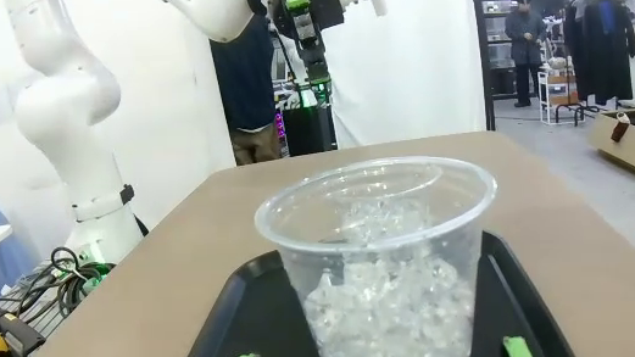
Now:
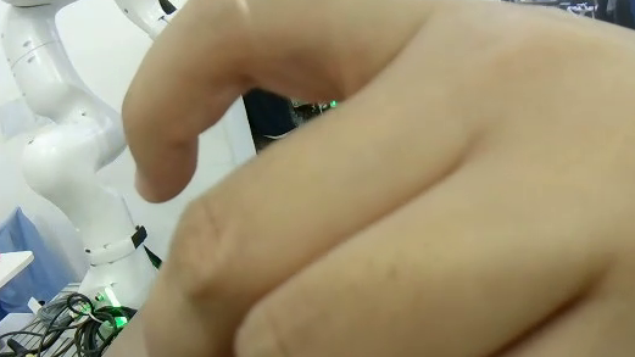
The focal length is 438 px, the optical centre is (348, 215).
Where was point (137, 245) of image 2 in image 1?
[124, 202]
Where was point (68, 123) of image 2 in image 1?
[65, 75]
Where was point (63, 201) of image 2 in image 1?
[55, 151]
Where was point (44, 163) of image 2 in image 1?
[40, 108]
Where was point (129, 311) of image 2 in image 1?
[114, 266]
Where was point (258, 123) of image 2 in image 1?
[235, 116]
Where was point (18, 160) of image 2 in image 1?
out of view
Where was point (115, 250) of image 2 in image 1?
[103, 204]
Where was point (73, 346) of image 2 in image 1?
[55, 306]
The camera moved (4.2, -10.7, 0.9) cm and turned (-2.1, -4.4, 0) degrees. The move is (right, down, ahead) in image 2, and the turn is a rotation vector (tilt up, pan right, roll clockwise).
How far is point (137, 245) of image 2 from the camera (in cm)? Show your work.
In image 1: (124, 202)
Lens distortion: too large to triangulate
Depth ≈ 74.6 cm
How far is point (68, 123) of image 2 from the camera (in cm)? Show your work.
In image 1: (65, 75)
Lens distortion: too large to triangulate
Depth ≈ 64.2 cm
